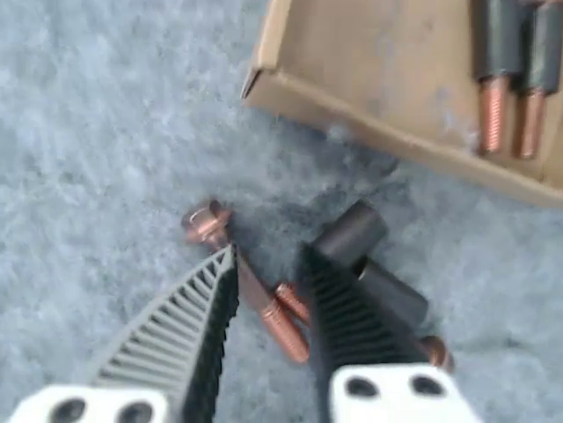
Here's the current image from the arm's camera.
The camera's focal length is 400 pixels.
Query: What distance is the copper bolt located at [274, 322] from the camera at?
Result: 5.7 inches or so.
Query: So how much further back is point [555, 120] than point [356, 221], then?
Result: Roughly 1.1 inches farther from the camera.
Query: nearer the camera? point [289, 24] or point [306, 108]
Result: Point [306, 108], it seems.
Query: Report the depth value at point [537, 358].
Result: 6.7 inches.
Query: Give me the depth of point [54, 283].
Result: Its depth is about 5.5 inches.
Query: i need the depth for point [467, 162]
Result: 5.2 inches from the camera.
